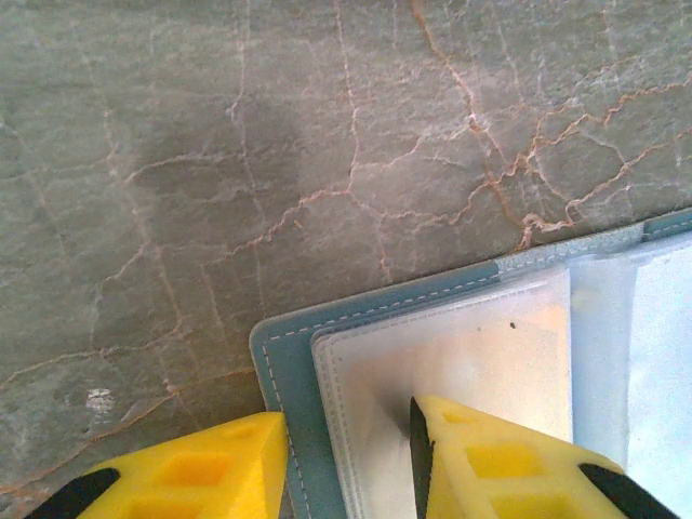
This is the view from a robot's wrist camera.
[request] I'd like to know which is nearer the camera: pixel (65, 302) or pixel (332, 452).
[reply] Pixel (65, 302).
[request] What depth would a depth sensor at the camera report for pixel (26, 305)?
[reply] About 7.8 cm.
[request] Does the camera see pixel (207, 132) at a greater distance than pixel (583, 141)?
[reply] No.
[request] Distance of pixel (274, 425) from camera < 5 cm?
[reply] No.
[request] How far away does pixel (491, 132) sit from the point where this was shot?
[reply] About 9.4 cm.
